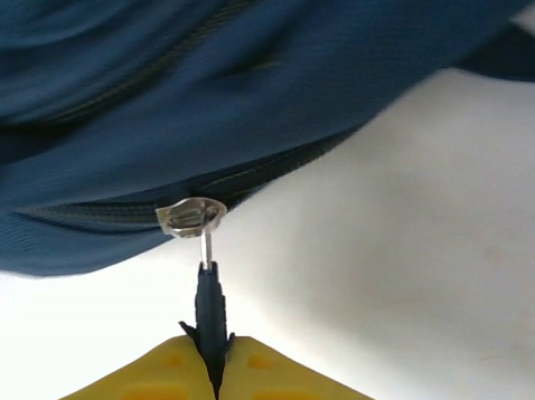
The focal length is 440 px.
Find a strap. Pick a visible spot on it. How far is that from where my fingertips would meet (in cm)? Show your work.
Where the fingertips would meet: pixel (220, 363), depth ≈ 9.4 cm
Strap: pixel (515, 56), depth ≈ 11.7 cm
Forward = object depth − fingertip depth = 11.7 − 9.4 = 2.3 cm
Right of the fingertips ≈ 7.9 cm
Down from the fingertips ≈ -7.4 cm
Straight-line distance = √(forward² + right² + down²) = √(2.3² + 7.9² + (-7.4)²) = 11.1 cm
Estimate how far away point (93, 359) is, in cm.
16.1
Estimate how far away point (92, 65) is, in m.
0.111
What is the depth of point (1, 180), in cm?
11.3
